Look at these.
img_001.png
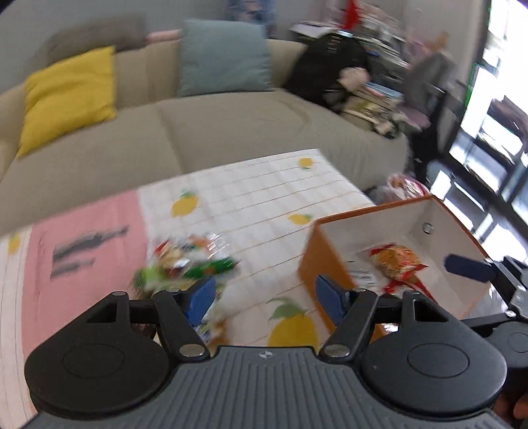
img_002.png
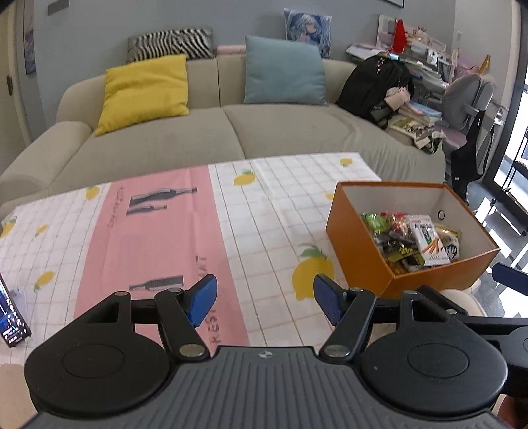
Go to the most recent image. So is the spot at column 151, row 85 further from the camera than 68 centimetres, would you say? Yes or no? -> Yes.
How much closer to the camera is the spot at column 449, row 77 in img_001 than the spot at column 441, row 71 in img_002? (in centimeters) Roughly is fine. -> 37
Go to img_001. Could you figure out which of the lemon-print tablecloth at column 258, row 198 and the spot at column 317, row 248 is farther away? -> lemon-print tablecloth at column 258, row 198
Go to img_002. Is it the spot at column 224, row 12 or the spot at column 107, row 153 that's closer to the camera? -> spot at column 107, row 153
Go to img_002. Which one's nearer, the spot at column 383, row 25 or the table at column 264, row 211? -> table at column 264, row 211
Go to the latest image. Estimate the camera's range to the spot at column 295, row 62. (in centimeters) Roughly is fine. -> 110
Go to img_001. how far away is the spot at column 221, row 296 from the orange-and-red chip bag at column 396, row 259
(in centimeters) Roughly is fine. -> 29
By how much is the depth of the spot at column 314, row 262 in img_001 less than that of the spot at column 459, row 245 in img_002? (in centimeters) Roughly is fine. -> 9
